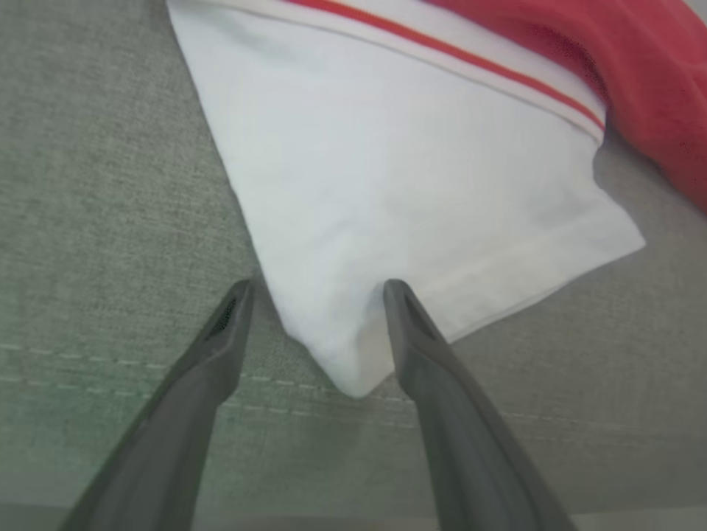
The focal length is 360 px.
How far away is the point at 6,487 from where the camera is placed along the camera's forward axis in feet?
0.231

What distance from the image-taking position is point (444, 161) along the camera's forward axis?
12.3 centimetres

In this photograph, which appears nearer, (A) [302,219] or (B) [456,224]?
(A) [302,219]

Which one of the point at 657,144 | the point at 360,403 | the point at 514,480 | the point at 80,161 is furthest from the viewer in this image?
the point at 657,144

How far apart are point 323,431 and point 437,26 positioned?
0.453 ft

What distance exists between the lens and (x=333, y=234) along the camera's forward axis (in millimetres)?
106

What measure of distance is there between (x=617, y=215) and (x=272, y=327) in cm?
15.1

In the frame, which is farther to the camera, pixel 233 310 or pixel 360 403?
pixel 360 403

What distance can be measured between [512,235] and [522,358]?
0.045m

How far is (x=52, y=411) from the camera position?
7.6 centimetres

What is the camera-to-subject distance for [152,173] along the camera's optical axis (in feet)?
0.291

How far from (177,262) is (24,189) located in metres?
0.040

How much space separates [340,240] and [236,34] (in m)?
0.067

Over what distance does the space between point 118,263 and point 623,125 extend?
194mm

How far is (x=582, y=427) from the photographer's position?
0.147 meters

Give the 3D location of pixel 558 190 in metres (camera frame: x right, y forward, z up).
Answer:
(0.078, 0.144, 0.028)

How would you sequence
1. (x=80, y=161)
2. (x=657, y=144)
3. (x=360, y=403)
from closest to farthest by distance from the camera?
(x=80, y=161) < (x=360, y=403) < (x=657, y=144)

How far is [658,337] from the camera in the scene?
0.548ft

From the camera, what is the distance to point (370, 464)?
11.1 cm

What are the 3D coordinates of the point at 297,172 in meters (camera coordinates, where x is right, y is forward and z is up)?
(-0.016, 0.104, 0.027)

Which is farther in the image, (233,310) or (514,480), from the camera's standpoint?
(233,310)

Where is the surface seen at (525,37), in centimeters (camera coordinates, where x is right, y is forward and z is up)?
(5.9, 13.0, 7.9)

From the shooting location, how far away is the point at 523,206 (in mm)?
137
